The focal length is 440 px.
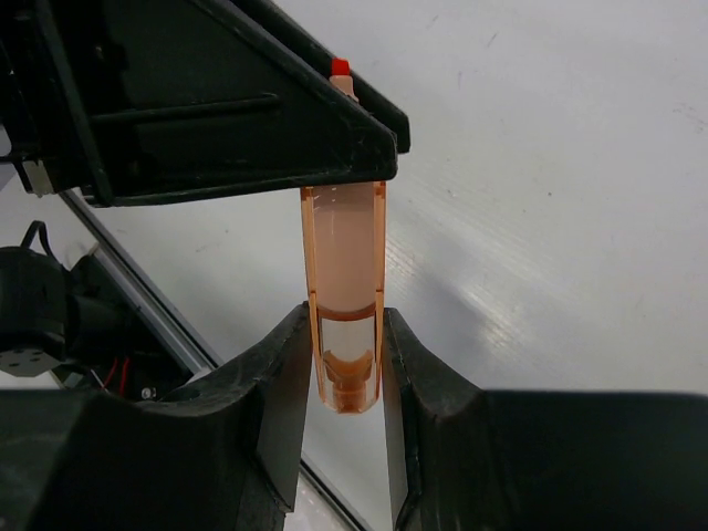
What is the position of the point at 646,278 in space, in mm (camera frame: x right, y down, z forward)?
(198, 11, 300)

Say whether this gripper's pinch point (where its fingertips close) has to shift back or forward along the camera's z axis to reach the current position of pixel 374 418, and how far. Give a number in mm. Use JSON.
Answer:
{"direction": "forward", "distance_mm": 184}

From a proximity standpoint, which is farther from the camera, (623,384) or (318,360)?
(623,384)

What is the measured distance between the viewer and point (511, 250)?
1.099ft

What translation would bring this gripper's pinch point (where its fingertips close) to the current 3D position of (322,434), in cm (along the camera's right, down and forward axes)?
(-2.7, 11.7, 19.3)

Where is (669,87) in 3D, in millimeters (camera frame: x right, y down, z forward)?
(237, -135, 332)

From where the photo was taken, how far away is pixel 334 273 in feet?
0.45

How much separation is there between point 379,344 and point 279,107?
0.270 feet

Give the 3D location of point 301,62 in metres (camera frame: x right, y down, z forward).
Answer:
(-0.017, -0.054, 0.116)

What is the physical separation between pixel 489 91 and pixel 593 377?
24.9cm

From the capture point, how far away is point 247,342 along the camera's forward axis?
38.6cm

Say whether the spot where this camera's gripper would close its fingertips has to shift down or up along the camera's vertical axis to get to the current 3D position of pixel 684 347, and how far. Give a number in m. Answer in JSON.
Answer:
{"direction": "down", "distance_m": 0.037}

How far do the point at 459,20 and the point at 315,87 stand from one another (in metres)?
0.36

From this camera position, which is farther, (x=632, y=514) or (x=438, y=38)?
(x=438, y=38)

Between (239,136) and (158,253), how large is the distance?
0.37 metres

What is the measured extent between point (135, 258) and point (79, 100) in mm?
388

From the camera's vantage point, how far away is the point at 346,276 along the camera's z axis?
13.9cm

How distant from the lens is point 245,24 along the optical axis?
0.362ft

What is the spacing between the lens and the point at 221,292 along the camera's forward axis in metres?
0.41

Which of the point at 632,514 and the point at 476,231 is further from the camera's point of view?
the point at 476,231

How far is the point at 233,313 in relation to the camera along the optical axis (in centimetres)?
39.9

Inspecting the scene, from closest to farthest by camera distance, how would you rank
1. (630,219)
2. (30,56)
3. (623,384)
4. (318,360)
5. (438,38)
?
(30,56), (318,360), (623,384), (630,219), (438,38)

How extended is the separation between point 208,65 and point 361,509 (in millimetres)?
312

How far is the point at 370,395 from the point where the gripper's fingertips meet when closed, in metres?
0.03

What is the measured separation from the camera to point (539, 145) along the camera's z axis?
1.154ft

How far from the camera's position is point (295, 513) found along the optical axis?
328 millimetres

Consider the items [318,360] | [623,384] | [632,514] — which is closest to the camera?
[632,514]
